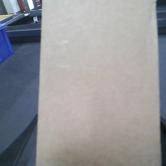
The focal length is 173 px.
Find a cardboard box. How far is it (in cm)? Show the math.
Location: (99, 87)
Opposite edges: (39, 83), (159, 83)
Size in the image = 159 - 39 = 120 px
Real size ≈ 5.5 cm
Depth = focal length · real size / size in the image = 173 · 5.5 / 120 = 7.9 cm
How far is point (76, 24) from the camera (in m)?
0.08
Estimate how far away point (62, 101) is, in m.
0.08
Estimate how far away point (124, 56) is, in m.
0.08
